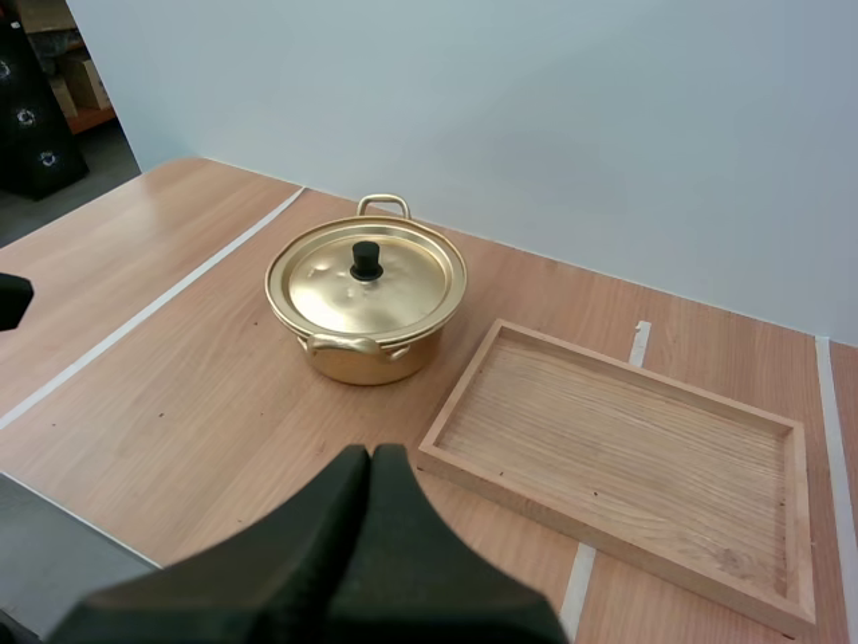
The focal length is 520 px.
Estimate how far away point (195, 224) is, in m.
0.62
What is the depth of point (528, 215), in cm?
57.1
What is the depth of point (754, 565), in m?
0.34
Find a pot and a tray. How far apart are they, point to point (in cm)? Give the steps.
Pot: at (365, 287), depth: about 42.5 cm
Tray: at (629, 463), depth: about 39.1 cm
Gap across the image: about 24.5 cm
Depth gap = 42.5 - 39.1 = 3.4 cm
Straight-line distance = sqrt(gap across the image^2 + depth gap^2) = sqrt(24.5^2 + 3.4^2) = 24.7 cm
